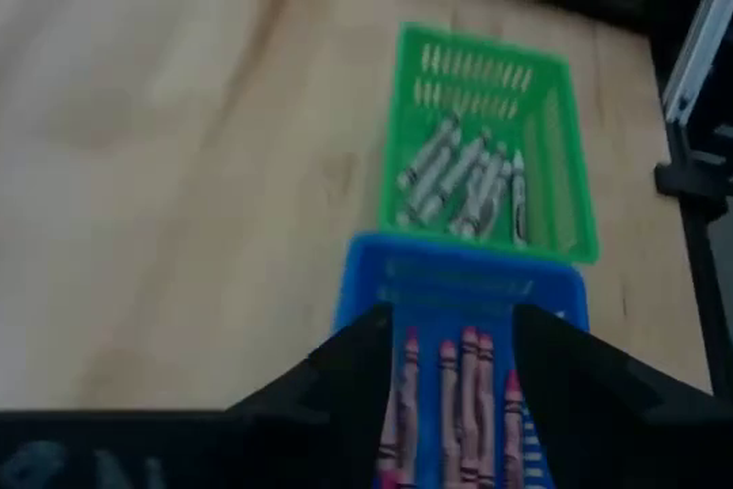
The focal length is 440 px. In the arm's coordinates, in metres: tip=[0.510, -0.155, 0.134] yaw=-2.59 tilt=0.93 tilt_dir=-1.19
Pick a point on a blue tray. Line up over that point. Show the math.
Blue tray: pixel (454, 287)
Where the gripper would land: (383, 421)
Error right in the image ≈ 0.029 m
Error up in the image ≈ 0.060 m
Image right, in the arm's axes = (cos(yaw), sin(yaw)) = (cos(-2.59), sin(-2.59)) = (-0.852, -0.524)
Image up, in the arm's axes = (-sin(yaw), cos(yaw)) = (0.524, -0.852)
Move = error right × image right + error up × image up = 0.029 × (-0.852, -0.524) + 0.060 × (0.524, -0.852) = (0.007, -0.066) m
New position = tip + move = (0.510, -0.155) + (0.007, -0.066) = (0.517, -0.221) m
Length of the move = √(0.007² + (-0.066)²) = 0.066 m
Lined up already (within 0.02 m)? 0.066 ≥ 0.02, so no
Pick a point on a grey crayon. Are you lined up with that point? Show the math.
Grey crayon: pixel (409, 175)
Where the gripper would land: (383, 421)
Error right in the image ≈ 0.008 m
Error up in the image ≈ 0.142 m
Image right, in the arm's axes = (cos(yaw), sin(yaw)) = (cos(-2.59), sin(-2.59)) = (-0.852, -0.524)
Image up, in the arm's axes = (-sin(yaw), cos(yaw)) = (0.524, -0.852)
Move = error right × image right + error up × image up = 0.008 × (-0.852, -0.524) + 0.142 × (0.524, -0.852) = (0.068, -0.125) m
New position = tip + move = (0.510, -0.155) + (0.068, -0.125) = (0.578, -0.280) m
Length of the move = √(0.068² + (-0.125)²) = 0.142 m
Lined up (within 0.02 m)? 0.142 ≥ 0.02, so no
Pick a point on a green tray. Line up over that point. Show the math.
Green tray: pixel (490, 80)
Where the gripper would land: (383, 421)
Error right in the image ≈ 0.055 m
Error up in the image ≈ 0.207 m
Image right, in the arm's axes = (cos(yaw), sin(yaw)) = (cos(-2.59), sin(-2.59)) = (-0.852, -0.524)
Image up, in the arm's axes = (-sin(yaw), cos(yaw)) = (0.524, -0.852)
Move = error right × image right + error up × image up = 0.055 × (-0.852, -0.524) + 0.207 × (0.524, -0.852) = (0.062, -0.205) m
New position = tip + move = (0.510, -0.155) + (0.062, -0.205) = (0.572, -0.360) m
Length of the move = √(0.062² + (-0.205)²) = 0.214 m
Lined up already (within 0.02 m)? 0.214 ≥ 0.02, so no
